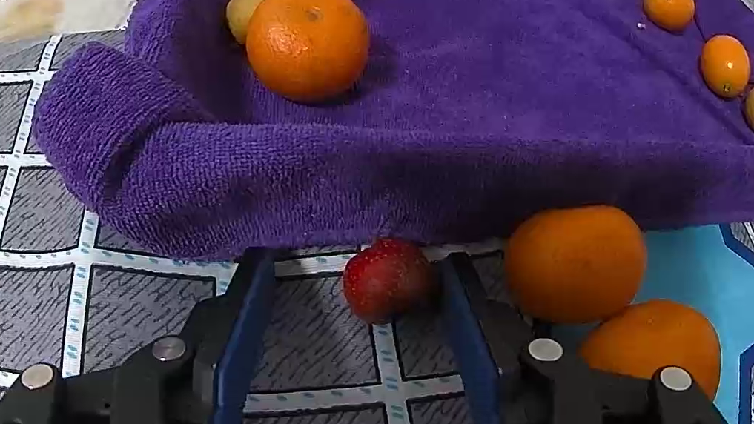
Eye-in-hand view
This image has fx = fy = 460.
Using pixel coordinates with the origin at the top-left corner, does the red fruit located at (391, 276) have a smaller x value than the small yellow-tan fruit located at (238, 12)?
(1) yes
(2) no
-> 2
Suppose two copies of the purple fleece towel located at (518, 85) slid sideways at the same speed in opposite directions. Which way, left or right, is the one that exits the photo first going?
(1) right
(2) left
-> 1
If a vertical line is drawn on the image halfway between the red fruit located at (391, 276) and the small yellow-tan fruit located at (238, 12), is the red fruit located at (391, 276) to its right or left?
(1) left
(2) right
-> 2
